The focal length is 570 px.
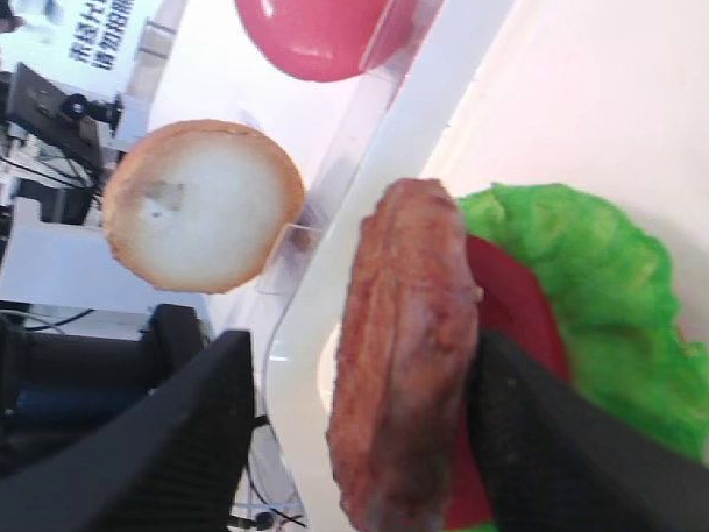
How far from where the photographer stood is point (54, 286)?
0.87 meters

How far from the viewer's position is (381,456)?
4.37 inches

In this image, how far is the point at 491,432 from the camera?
0.10 meters

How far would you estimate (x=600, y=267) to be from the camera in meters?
0.14

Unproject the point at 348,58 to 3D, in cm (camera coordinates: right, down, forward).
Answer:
(-0.3, -9.2, 24.9)

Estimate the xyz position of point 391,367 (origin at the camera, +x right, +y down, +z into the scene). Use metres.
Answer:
(0.007, 0.019, 0.109)

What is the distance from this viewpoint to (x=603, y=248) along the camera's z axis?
141 mm

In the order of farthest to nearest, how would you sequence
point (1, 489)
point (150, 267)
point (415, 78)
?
point (150, 267), point (415, 78), point (1, 489)

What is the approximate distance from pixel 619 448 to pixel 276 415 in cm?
20.7

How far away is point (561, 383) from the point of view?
9.4cm

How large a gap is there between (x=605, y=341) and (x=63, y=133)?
1.11m

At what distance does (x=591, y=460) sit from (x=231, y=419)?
6.1cm

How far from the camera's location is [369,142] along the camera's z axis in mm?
234

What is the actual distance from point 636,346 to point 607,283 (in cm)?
1.7

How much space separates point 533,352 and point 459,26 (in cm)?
12.8

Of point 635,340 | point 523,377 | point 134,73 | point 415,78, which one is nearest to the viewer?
point 523,377

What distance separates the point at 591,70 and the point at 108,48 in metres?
2.85

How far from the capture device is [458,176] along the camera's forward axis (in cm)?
22.1

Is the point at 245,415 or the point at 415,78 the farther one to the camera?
the point at 415,78

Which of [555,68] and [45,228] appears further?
[45,228]

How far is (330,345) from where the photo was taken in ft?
0.91

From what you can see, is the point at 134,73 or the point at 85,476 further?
the point at 134,73

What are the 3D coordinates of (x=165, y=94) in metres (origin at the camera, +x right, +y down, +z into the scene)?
(-0.205, -0.186, 0.618)
